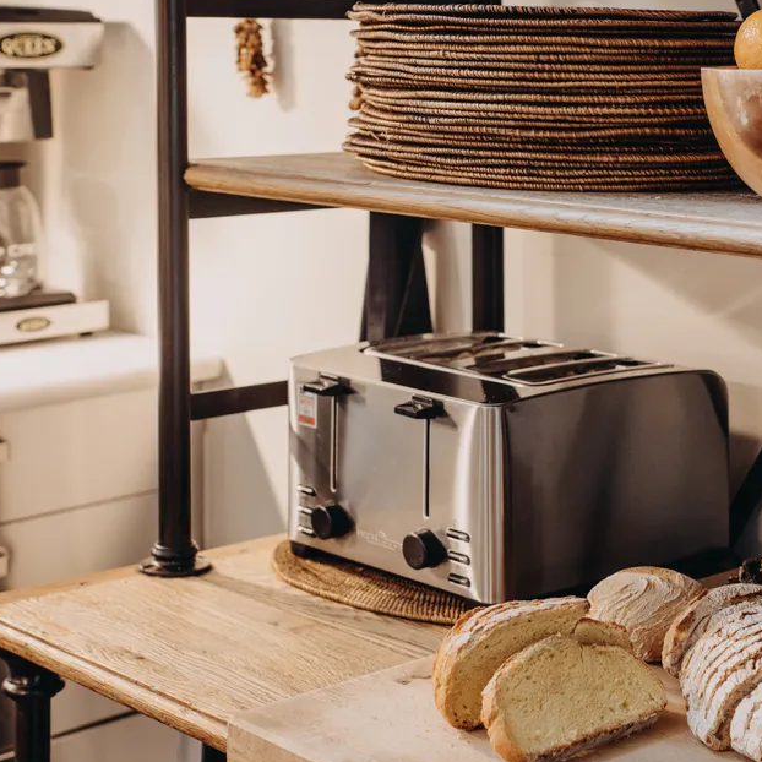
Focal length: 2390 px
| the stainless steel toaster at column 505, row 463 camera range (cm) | 178.3 |
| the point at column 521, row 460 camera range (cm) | 179.4 |
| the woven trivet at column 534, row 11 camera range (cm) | 169.7 |
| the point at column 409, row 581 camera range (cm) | 191.9 |
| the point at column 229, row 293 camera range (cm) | 245.5 |
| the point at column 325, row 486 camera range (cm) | 193.6 |
